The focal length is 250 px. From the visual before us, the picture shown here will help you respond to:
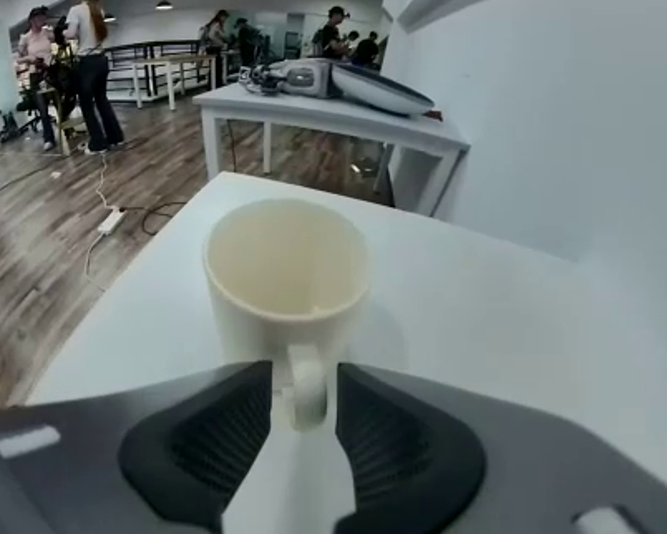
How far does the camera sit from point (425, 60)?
1.385 metres

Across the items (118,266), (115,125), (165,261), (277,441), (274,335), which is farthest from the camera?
(115,125)

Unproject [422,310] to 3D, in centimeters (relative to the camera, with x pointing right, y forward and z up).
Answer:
(8.1, 22.5, -4.0)

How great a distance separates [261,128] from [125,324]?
2942mm

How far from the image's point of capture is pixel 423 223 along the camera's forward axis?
0.324 meters

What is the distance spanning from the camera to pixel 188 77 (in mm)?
3258

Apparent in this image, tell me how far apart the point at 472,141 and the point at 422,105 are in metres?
0.245

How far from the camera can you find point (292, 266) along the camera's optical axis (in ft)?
0.479

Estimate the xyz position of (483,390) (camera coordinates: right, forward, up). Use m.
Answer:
(0.121, 0.180, -0.100)

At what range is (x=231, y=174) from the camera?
1.057ft

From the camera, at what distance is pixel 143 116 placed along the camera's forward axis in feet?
7.809

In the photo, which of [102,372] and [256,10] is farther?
[256,10]

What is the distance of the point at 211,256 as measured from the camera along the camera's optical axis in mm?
115

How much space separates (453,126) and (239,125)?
99.29 inches

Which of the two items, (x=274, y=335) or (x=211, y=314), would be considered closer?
(x=274, y=335)

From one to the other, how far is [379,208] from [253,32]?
492.7 centimetres

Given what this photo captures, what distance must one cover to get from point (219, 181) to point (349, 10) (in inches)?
176.59

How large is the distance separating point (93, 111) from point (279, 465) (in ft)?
9.729

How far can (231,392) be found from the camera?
7.8cm

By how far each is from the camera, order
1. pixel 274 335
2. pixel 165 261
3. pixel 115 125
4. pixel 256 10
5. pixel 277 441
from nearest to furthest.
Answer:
pixel 274 335, pixel 277 441, pixel 165 261, pixel 115 125, pixel 256 10

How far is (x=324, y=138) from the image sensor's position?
2564 mm

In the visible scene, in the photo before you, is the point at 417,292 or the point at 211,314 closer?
the point at 211,314

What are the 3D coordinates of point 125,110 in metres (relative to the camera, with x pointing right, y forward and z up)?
(-3.033, 2.505, 2.274)
